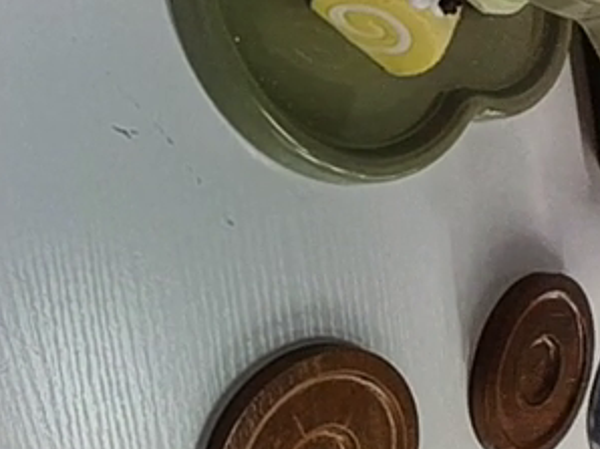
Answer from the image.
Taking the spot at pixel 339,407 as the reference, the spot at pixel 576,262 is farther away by 12 centimeters.
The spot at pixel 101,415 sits 23 centimeters from the camera.
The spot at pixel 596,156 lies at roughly 41 centimeters from the camera.
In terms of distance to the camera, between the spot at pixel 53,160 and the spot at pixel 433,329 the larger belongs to the spot at pixel 433,329.
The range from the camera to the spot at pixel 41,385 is 22 centimeters.
